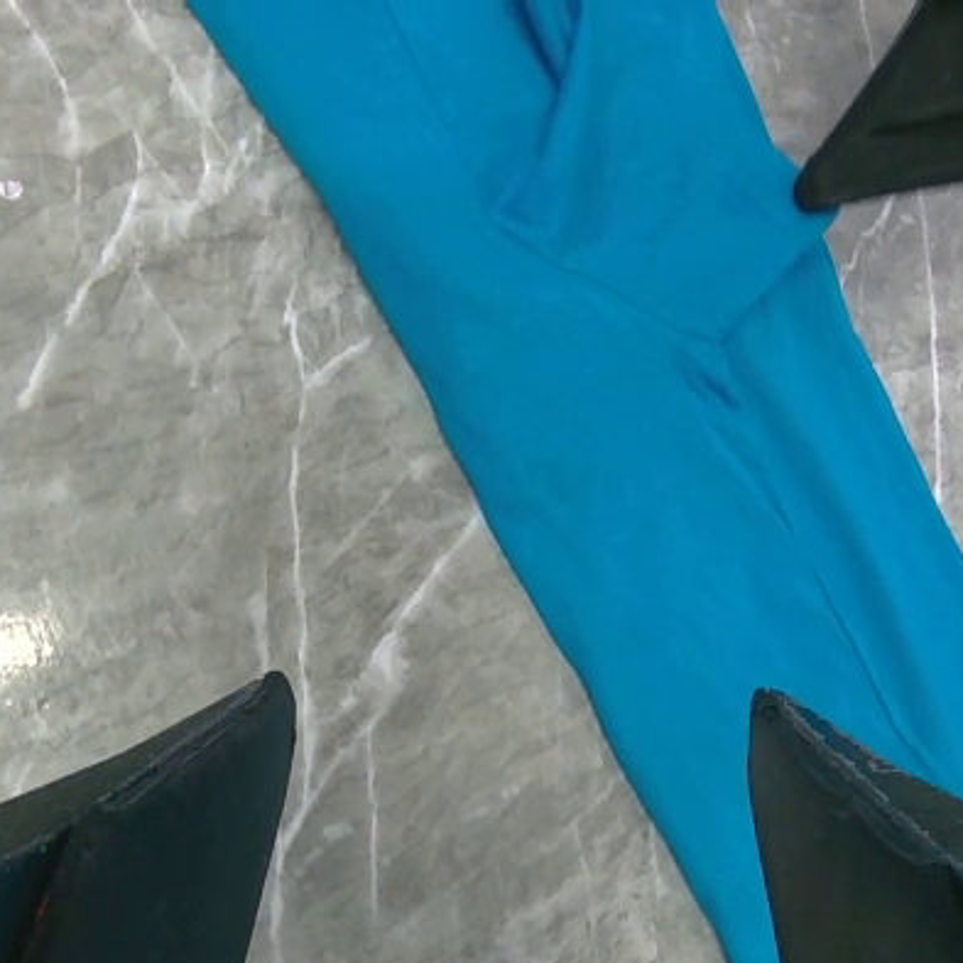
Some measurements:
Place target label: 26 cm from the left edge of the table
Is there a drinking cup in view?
No, there is no drinking cup in view.

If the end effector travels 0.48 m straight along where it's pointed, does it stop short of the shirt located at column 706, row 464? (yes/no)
no

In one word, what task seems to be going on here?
Folding

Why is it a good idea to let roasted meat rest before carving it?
Resting helps the meat keep more of its juices when it is cut.

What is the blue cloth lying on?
A grey marble-patterned surface

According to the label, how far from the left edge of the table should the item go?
It should go 26 cm from the left edge of the table.

